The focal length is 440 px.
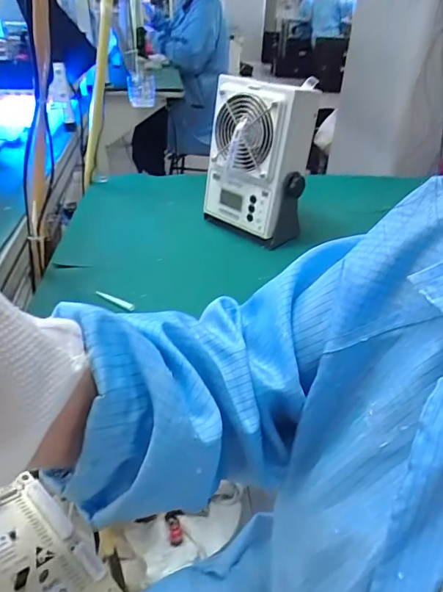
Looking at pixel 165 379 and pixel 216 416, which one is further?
pixel 216 416

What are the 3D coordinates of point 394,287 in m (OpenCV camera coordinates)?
(0.101, -0.005, 0.257)

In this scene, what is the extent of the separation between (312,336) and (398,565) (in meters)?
0.14

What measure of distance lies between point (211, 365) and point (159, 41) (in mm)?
2284

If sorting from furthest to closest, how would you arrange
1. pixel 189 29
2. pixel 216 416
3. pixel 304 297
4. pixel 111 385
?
1. pixel 189 29
2. pixel 304 297
3. pixel 216 416
4. pixel 111 385

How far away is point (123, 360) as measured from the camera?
0.671 feet

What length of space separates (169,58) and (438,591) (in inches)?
91.73

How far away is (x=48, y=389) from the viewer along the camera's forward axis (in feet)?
0.52

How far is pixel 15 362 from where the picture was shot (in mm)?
147

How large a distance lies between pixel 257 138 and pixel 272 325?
1.510ft

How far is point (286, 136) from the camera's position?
0.66 meters

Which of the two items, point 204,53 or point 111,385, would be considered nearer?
point 111,385

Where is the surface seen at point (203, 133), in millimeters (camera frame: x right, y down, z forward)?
(-100, -902, 2444)

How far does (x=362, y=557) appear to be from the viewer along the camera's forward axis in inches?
9.21

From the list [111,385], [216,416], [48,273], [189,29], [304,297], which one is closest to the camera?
[111,385]

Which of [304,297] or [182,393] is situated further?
[304,297]

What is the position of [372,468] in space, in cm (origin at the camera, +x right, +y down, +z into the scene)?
(8.5, 9.7, 24.8)

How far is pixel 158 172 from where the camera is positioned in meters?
2.75

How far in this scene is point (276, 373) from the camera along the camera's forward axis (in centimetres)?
29.6

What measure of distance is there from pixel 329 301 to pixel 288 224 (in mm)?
473

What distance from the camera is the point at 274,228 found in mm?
735

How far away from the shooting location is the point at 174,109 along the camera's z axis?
2.20 meters

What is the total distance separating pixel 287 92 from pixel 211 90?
6.387 feet
